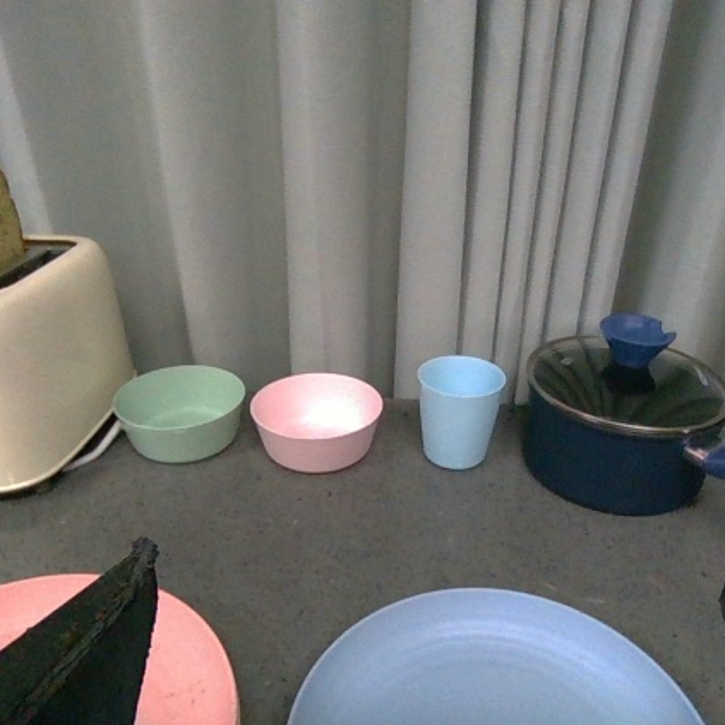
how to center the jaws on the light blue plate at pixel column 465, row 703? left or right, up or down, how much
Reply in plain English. 4.1 centimetres to the right and 26.8 centimetres down.
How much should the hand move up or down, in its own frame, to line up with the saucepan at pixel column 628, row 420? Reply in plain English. It's 18.7 centimetres down.
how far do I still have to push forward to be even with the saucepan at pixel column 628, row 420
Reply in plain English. 36.8 centimetres more.
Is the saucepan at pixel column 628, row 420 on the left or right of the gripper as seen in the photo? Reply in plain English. I'd say right.
